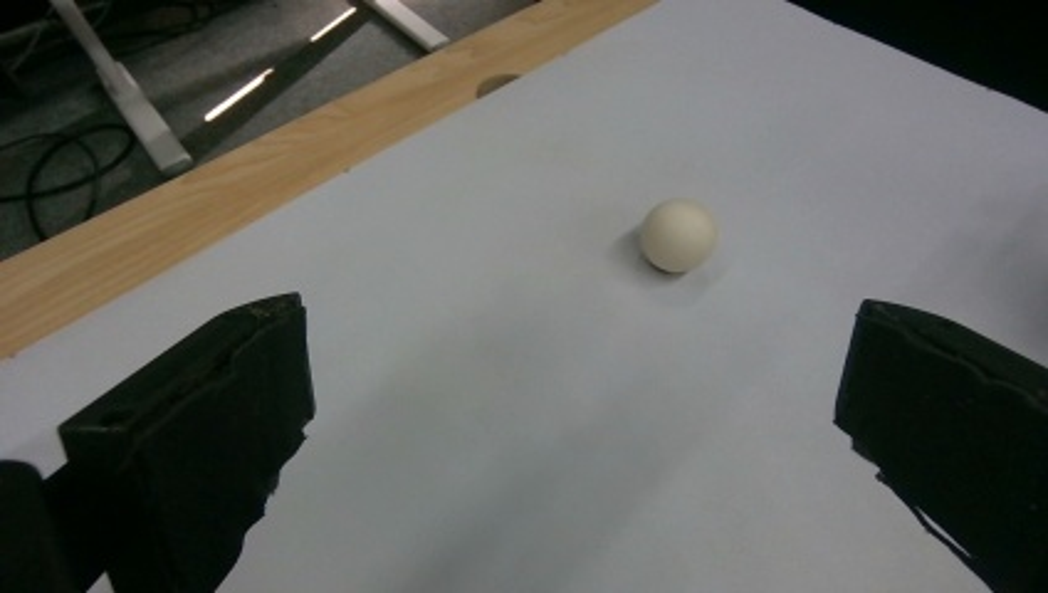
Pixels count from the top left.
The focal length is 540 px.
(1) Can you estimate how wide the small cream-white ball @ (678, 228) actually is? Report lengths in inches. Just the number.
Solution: 1.5
